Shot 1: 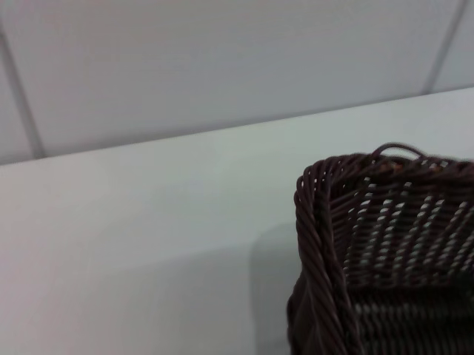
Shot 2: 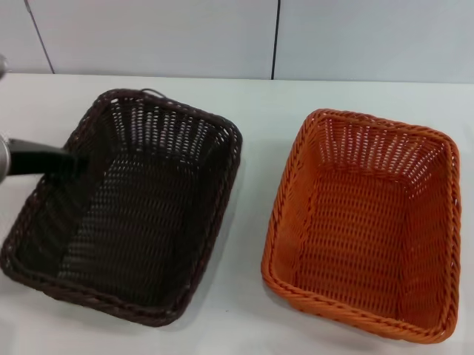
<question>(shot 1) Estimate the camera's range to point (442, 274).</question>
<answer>around 16.8 in</answer>
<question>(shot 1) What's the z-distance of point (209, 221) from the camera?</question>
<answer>around 18.5 in</answer>
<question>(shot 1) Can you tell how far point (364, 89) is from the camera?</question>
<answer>around 24.7 in</answer>
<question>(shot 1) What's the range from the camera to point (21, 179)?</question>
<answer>around 20.1 in</answer>
